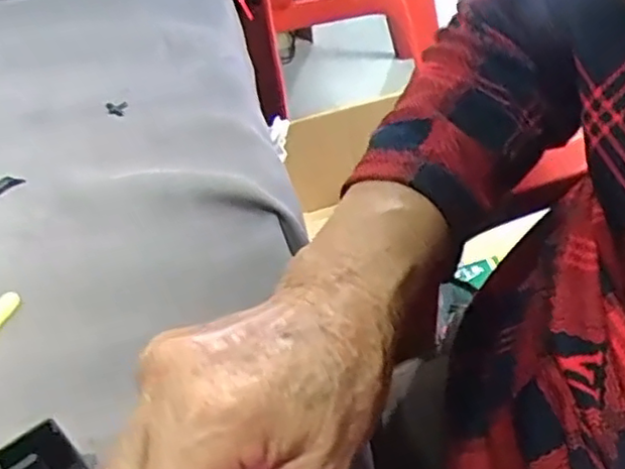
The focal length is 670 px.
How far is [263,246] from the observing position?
35.6 centimetres

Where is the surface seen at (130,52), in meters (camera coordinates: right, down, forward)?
(-0.139, -0.140, 0.528)

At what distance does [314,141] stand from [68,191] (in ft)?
2.273

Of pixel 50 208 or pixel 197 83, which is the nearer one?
pixel 50 208

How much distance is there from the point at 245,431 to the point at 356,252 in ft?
0.293

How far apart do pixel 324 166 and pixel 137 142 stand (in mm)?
705

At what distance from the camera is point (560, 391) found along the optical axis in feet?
0.840

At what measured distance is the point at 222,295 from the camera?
34.4 cm

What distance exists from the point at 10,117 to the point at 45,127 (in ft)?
0.096

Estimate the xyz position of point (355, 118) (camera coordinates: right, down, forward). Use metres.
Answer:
(0.070, -0.186, 1.074)

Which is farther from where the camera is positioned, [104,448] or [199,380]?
[104,448]

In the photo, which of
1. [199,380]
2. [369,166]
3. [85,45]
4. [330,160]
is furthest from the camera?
[330,160]

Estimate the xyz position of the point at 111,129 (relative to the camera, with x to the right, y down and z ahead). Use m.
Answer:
(-0.133, -0.070, 0.458)

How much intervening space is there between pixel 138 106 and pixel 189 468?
1.084ft

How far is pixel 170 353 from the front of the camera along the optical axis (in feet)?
0.701

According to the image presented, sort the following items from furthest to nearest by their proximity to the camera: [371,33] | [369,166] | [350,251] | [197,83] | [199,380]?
[371,33] > [197,83] > [369,166] > [350,251] > [199,380]

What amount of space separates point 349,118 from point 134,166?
27.22 inches

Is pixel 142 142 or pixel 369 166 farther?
pixel 142 142

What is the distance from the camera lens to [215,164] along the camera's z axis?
15.84 inches

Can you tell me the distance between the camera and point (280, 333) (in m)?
0.227

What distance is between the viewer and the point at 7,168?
1.445 ft

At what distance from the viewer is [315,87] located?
5.238 feet

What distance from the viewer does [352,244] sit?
0.875 feet
